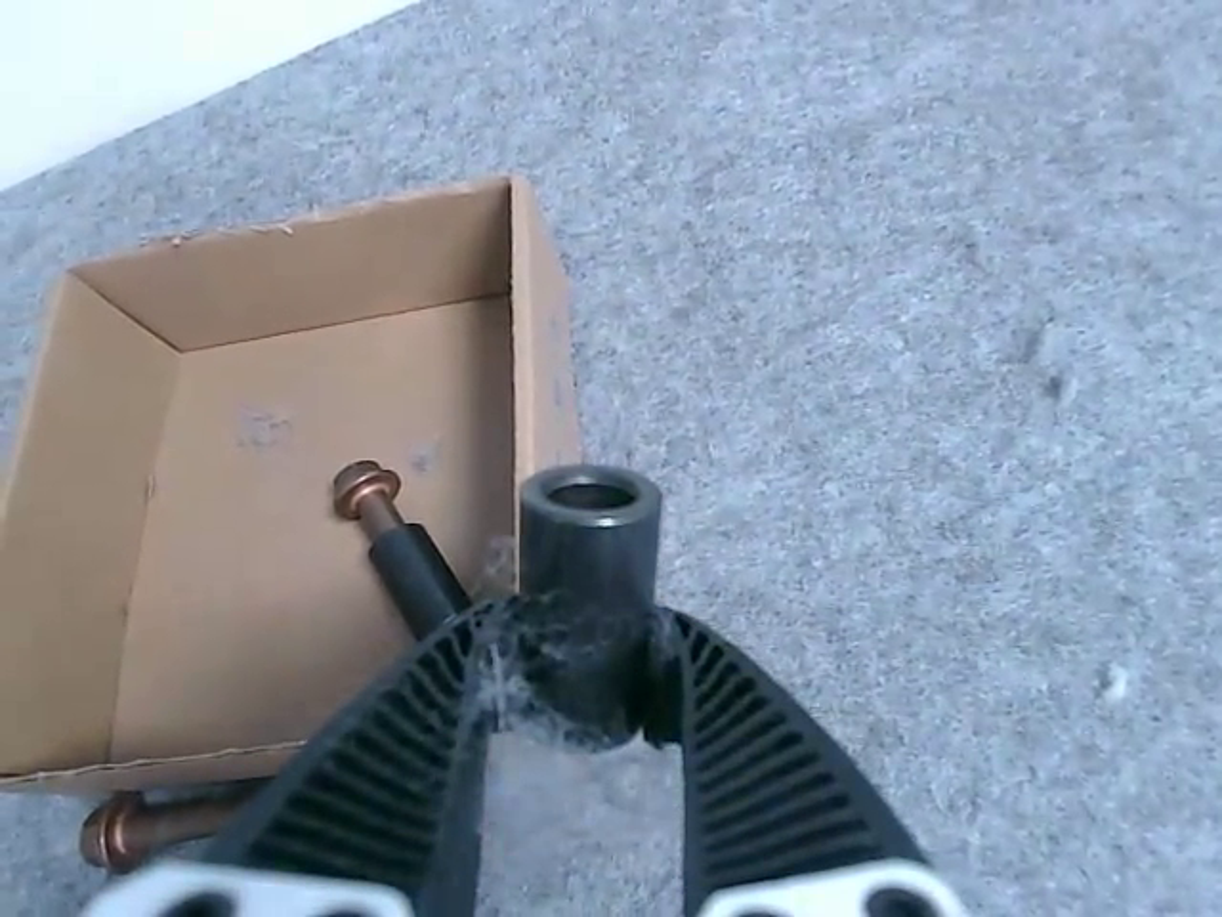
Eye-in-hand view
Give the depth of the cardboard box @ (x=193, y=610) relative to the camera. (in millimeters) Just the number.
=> 266
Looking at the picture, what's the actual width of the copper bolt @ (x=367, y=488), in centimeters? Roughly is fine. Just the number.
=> 2
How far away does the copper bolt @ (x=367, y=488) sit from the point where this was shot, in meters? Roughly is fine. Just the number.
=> 0.26
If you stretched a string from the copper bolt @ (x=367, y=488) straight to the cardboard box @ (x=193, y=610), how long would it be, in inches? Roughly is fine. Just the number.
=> 3
